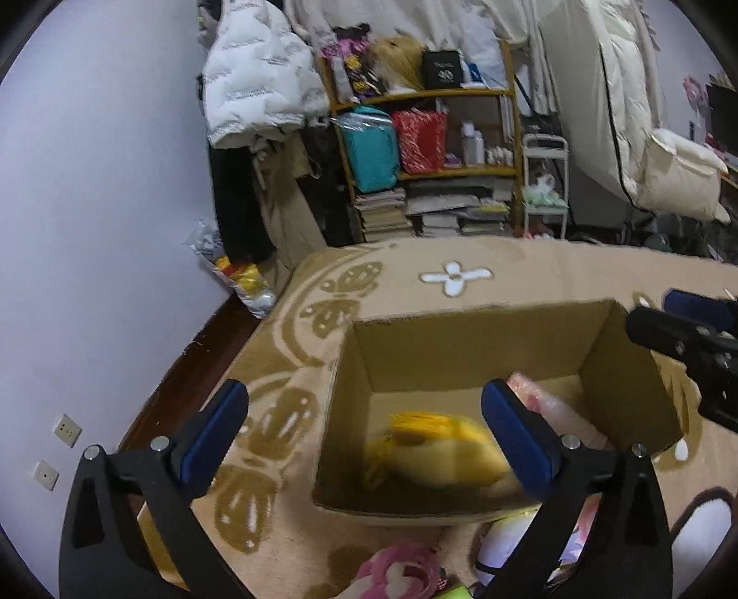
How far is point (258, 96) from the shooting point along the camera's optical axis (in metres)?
0.600

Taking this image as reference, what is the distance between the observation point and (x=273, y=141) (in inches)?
34.09

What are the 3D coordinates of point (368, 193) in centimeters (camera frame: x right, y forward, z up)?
(1.5, 105.7, 41.8)

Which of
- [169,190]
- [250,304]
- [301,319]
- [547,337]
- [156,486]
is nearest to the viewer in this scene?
[156,486]

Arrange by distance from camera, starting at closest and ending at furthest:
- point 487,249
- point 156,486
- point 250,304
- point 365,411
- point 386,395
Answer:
point 156,486, point 365,411, point 386,395, point 487,249, point 250,304

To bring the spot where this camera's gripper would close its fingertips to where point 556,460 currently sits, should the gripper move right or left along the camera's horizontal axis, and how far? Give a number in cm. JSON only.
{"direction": "right", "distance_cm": 5.2}

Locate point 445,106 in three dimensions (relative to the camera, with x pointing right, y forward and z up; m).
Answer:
(0.301, 0.854, 0.727)

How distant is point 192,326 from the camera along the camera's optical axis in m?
1.023

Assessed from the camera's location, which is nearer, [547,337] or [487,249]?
[547,337]

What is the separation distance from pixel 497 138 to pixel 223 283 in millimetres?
1391

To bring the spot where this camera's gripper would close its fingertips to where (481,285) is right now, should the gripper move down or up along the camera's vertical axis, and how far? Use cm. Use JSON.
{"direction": "up", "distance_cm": 5.7}

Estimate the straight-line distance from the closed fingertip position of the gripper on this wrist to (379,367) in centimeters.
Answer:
12.6

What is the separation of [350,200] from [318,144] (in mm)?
291

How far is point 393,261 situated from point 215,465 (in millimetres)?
463

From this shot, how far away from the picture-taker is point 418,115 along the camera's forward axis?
857 mm

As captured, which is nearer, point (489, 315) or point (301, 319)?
point (489, 315)

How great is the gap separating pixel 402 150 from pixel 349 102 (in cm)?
27.7

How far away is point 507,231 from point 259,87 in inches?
42.38

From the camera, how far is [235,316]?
122.0 cm

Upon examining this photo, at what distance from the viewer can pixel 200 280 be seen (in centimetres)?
104.1

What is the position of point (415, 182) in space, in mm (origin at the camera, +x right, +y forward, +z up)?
(201, 1058, 472)

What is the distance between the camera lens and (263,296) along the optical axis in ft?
3.717

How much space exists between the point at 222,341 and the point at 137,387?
460 mm

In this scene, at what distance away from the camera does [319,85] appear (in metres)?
0.764

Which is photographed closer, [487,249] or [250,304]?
[487,249]

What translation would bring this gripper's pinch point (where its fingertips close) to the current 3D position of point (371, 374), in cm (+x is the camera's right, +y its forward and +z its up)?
(0.6, 13.1, -3.4)

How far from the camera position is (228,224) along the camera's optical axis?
91.3 cm
